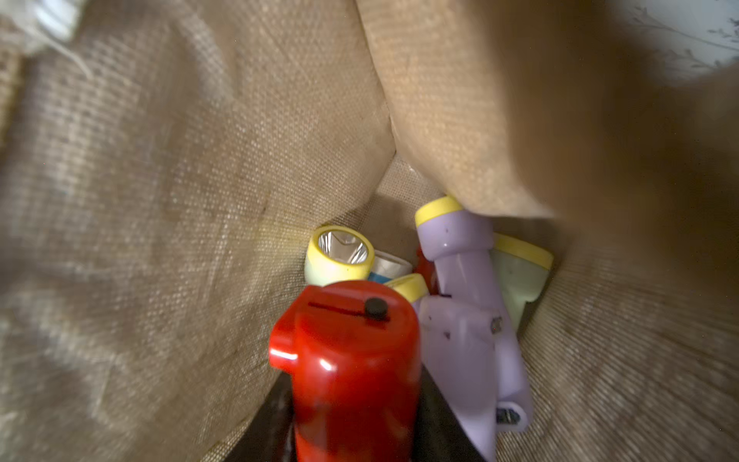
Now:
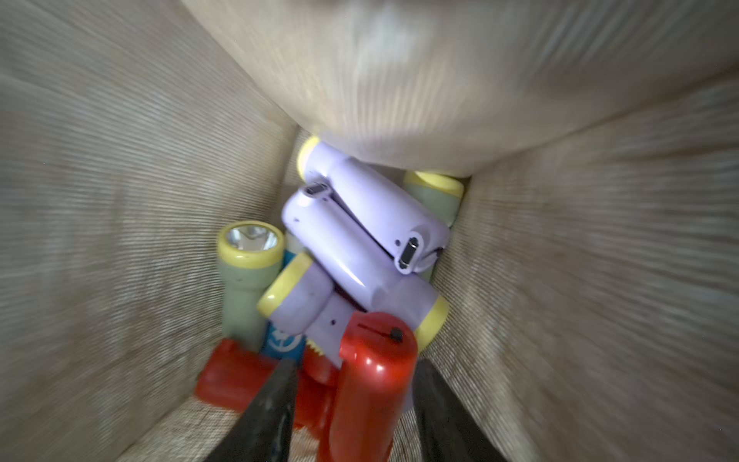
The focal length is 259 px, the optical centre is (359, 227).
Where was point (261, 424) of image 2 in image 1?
on the gripper
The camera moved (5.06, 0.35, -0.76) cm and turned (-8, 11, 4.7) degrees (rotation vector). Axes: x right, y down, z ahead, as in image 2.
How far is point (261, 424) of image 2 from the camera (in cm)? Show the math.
Same point in image 1: it moves with the camera, so can't triangulate
Depth by eye ~ 6.5 cm
